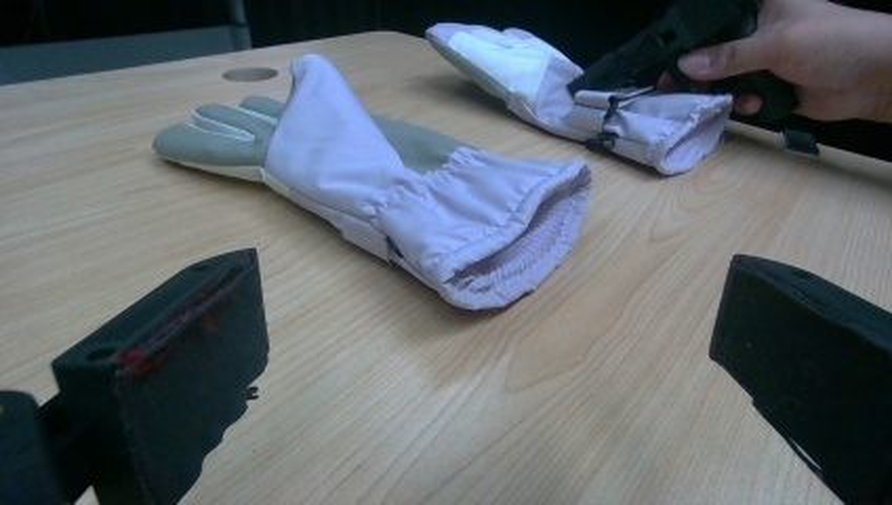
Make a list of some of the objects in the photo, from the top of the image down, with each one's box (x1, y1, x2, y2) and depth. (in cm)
white glove: [427, 23, 732, 175], 29.3 cm
white glove: [154, 55, 591, 309], 18.6 cm

